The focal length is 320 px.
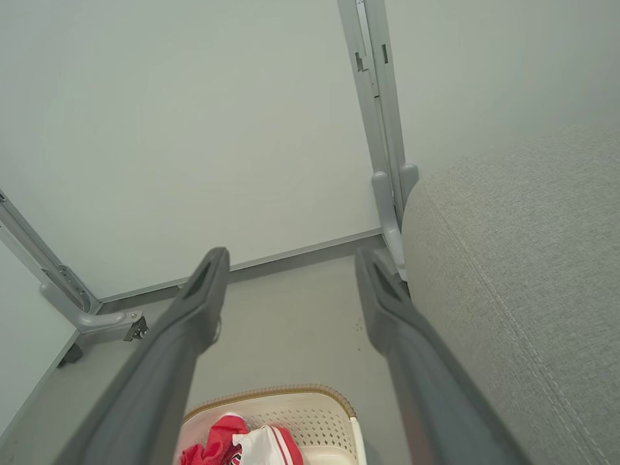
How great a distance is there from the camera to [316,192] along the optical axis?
849 millimetres

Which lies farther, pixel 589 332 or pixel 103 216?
pixel 103 216

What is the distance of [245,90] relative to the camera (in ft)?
2.36

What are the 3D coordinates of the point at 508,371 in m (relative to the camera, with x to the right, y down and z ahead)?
(0.163, 0.114, 0.260)

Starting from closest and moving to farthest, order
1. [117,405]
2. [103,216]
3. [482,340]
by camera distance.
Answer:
[117,405]
[482,340]
[103,216]

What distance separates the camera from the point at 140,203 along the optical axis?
846 millimetres

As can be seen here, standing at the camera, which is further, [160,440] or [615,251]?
[615,251]

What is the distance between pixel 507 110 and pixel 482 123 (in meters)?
0.06

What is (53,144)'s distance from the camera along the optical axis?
75.6 centimetres

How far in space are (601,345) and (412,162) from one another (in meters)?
0.64

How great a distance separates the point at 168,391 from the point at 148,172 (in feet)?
2.83

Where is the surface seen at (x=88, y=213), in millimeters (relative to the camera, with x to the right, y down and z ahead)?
(-640, -58, 858)

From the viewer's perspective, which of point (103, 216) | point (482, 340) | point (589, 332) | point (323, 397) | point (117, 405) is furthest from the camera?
point (103, 216)

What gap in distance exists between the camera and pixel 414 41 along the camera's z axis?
68.1cm

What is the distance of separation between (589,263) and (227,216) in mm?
766

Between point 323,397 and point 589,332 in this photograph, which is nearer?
point 589,332

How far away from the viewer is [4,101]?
69.5cm

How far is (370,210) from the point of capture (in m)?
0.88

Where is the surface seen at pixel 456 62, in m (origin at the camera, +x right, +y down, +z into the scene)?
(0.305, -0.355, 0.702)

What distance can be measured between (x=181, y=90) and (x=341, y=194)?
0.46 metres

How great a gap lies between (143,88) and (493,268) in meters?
0.77

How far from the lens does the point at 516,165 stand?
1.377 feet

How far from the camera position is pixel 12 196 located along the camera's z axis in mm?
821
